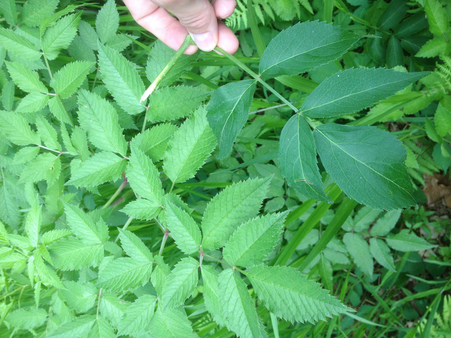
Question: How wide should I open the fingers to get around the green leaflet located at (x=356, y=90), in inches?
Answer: Around 1.2in.

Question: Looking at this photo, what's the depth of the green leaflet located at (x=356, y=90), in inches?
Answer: Around 9.3in.

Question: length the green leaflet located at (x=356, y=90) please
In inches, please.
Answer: Around 3.8in.

